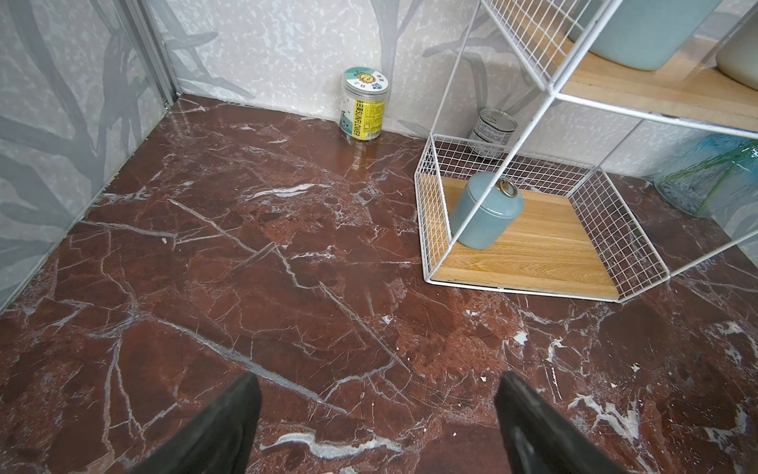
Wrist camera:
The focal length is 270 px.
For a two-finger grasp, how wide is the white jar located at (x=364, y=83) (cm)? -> 7.2 cm
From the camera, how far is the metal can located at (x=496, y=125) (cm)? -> 50.2 cm
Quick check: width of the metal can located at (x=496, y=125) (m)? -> 0.068 m
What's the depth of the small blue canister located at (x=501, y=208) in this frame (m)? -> 0.323 m
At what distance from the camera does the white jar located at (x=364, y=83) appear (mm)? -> 441 mm
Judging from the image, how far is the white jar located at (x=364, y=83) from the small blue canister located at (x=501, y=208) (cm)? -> 29.3 cm
